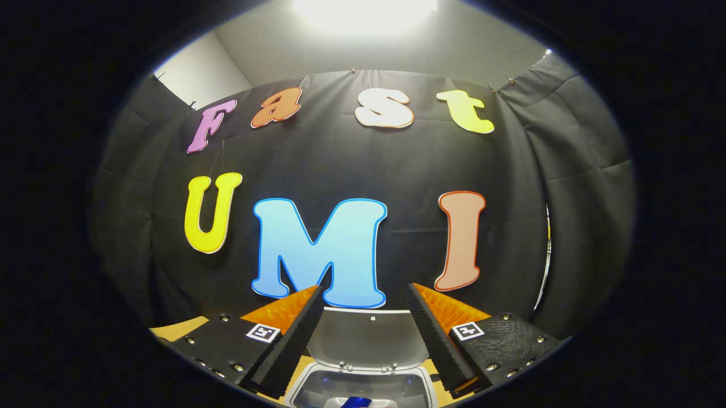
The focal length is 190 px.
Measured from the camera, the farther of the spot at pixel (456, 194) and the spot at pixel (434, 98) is the spot at pixel (434, 98).
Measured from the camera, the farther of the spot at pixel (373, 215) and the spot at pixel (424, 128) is the spot at pixel (424, 128).
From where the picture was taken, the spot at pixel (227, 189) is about 45 centimeters away.
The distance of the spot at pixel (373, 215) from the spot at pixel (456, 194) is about 23 centimeters.
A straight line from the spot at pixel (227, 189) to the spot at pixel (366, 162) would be 44 centimeters long.
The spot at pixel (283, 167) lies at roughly 46 centimeters from the camera.
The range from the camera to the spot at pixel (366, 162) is 46 centimeters.
